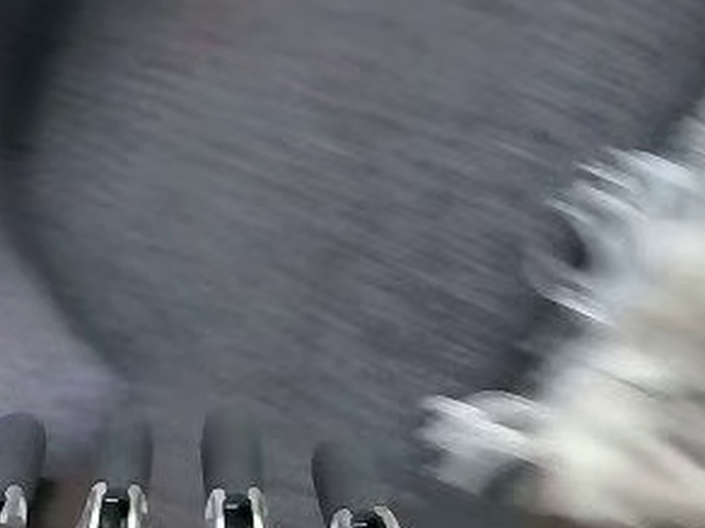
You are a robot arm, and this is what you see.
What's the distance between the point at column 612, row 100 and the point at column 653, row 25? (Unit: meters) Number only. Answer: 0.034
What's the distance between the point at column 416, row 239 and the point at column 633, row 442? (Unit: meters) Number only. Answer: 0.123
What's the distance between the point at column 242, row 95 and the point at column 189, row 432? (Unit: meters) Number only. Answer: 0.223
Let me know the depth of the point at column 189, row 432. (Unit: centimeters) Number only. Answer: 43.8
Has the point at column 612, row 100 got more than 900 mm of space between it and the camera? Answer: Nope
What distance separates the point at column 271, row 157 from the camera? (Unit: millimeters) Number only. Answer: 459
